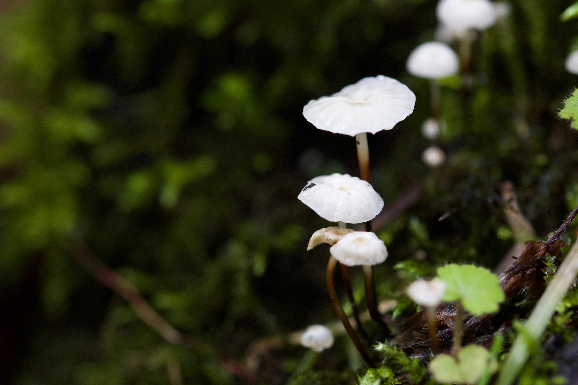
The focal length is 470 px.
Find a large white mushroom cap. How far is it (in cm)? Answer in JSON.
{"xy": [362, 107], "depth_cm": 6.3}
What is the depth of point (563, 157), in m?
0.092
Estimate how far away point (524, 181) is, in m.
0.092
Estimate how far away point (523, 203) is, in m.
0.088
